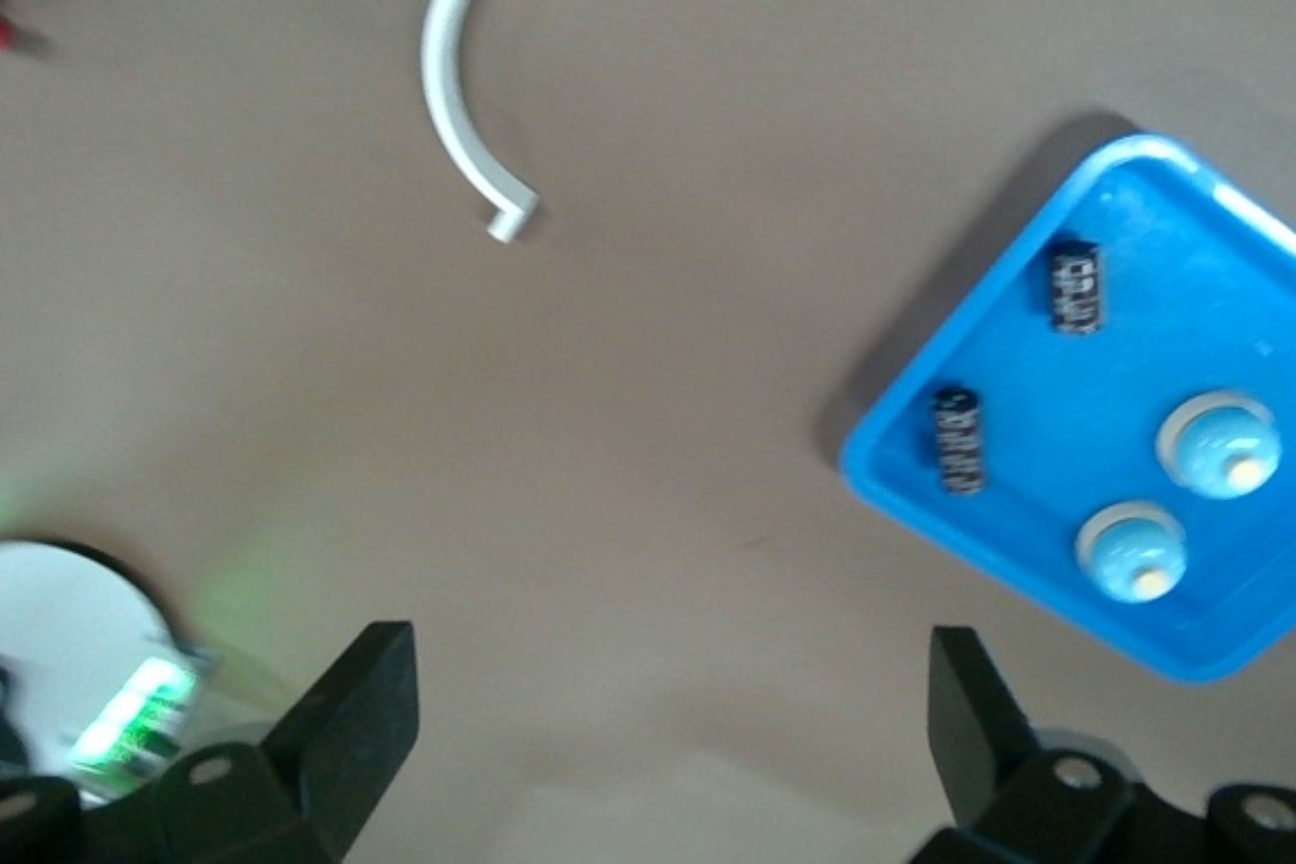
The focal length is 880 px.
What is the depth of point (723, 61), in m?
0.455
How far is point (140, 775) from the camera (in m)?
0.632
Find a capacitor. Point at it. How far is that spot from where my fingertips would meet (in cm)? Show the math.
Where the fingertips would meet: pixel (672, 672), depth: about 16.4 cm
Capacitor: pixel (957, 406), depth: about 50.9 cm
Forward = object depth - fingertip depth = 50.9 - 16.4 = 34.5 cm
Right of the fingertips: about 14.5 cm
Down from the fingertips: about -2.5 cm
Distance = sqrt(forward^2 + right^2 + down^2) = sqrt(34.5^2 + 14.5^2 + (-2.5)^2) = 37.5 cm
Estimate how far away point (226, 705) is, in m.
0.661
